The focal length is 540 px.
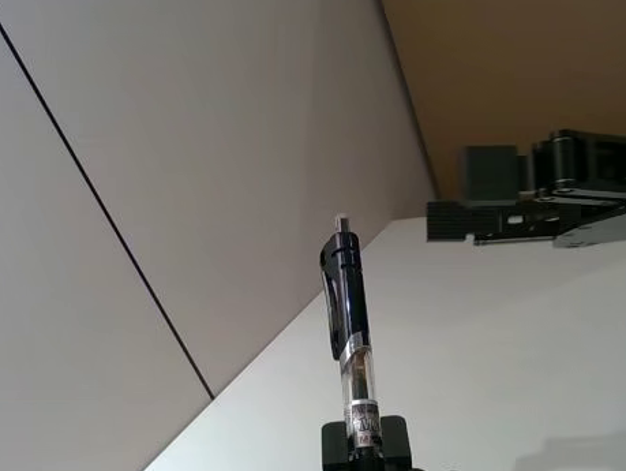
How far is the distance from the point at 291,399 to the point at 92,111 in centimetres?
32.9

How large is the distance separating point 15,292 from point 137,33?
27.0cm

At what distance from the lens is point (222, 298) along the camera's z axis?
604 millimetres

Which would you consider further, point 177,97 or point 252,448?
point 177,97

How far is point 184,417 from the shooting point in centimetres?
55.6

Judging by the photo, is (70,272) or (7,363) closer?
(7,363)

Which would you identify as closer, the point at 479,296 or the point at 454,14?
the point at 479,296

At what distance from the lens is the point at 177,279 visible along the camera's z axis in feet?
1.847

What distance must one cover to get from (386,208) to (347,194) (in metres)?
0.099

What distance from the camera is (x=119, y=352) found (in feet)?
1.668

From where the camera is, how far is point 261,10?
2.153ft

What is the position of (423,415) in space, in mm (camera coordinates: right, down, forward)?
(92, 149, 435)

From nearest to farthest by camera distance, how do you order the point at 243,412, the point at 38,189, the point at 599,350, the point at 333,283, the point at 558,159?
the point at 558,159, the point at 333,283, the point at 599,350, the point at 38,189, the point at 243,412

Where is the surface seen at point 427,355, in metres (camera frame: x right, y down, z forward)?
(0.111, 0.116, 0.509)

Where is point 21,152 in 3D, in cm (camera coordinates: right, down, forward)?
(-24.0, -6.8, 45.8)

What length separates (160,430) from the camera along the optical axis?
1.750 feet

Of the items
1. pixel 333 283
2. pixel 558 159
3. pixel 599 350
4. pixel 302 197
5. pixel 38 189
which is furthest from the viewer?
pixel 302 197

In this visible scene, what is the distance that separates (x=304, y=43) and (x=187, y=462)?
51.8 cm

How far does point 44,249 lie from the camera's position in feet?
1.527

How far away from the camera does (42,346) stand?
1.502 feet

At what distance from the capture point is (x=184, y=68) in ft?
1.899

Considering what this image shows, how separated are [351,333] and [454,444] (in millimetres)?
266

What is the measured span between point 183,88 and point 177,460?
0.373m
